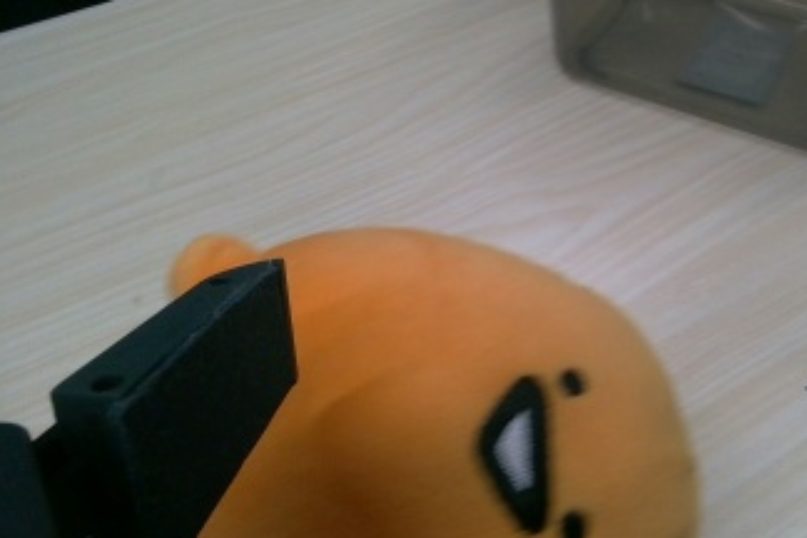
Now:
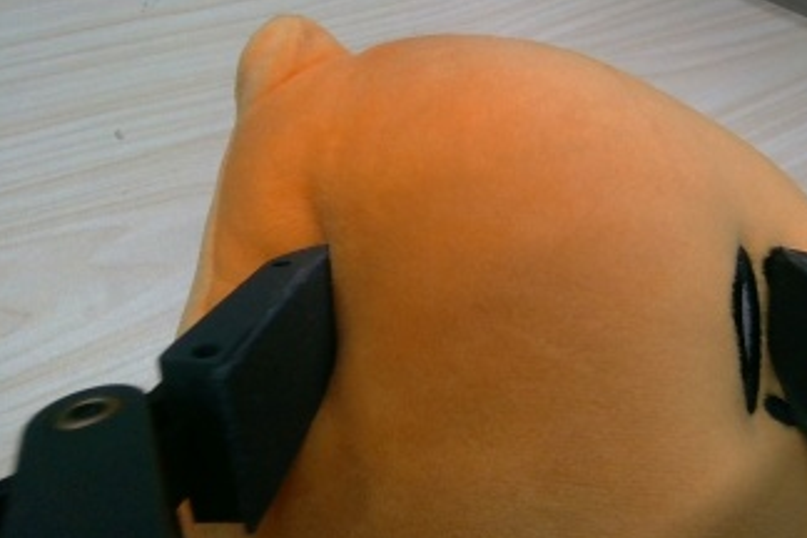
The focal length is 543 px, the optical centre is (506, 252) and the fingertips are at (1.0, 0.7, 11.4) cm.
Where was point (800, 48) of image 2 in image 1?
[700, 147]
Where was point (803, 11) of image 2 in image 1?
[698, 112]
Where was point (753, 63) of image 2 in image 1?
[659, 166]
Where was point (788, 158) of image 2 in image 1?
[688, 251]
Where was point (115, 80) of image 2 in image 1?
[132, 252]
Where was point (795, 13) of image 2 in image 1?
[692, 116]
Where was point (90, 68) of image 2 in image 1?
[112, 244]
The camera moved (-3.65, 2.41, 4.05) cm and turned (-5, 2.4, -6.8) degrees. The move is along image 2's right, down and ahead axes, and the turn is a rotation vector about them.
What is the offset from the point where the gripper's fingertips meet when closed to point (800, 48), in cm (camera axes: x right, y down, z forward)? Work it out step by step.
Same point in image 1: (700, 147)
Lens distortion: small
Without the rotation = (700, 147) rotated by (5, -2.4, 6.8) degrees = (692, 122)
Parallax in x = 692 - 800 = -108 px
Pixels from centre = 692 - 506 = 186 px
Depth = (focal length × move right - pixels from centre × move ahead) / parallax = (543 × (-3.65) - 186 × 4.05) / (-108) = (-1981.95 - 753.3) / (-108) = -2735.25 / (-108) = 25.3 cm
Right of the camera ≈ 13.9 cm
Down from the camera ≈ -9.6 cm
From the fingertips = (right, down, depth) - fingertips = (13.9, -9.6, 25.3) - (1.0, 0.7, 11.4) = (12.9, -10.3, 13.9) cm
If I closed now, would that point be between the fingertips? no
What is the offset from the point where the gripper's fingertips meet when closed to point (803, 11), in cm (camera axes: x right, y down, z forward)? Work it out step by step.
Same point in image 1: (698, 112)
Lens distortion: small
Without the rotation = (698, 112) rotated by (5, -2.4, 6.8) degrees = (695, 86)
Parallax in x = 695 - 803 = -108 px
Pixels from centre = 695 - 506 = 189 px
Depth = (focal length × move right - pixels from centre × move ahead) / parallax = (543 × (-3.65) - 189 × 4.05) / (-108) = (-1981.95 - 765.45) / (-108) = -2747.4 / (-108) = 25.4 cm
Right of the camera ≈ 14.1 cm
Down from the camera ≈ -11.4 cm
From the fingertips = (right, down, depth) - fingertips = (14.1, -11.4, 25.4) - (1.0, 0.7, 11.4) = (13.1, -12.1, 14.0) cm
If I closed now, would that point be between the fingertips? no
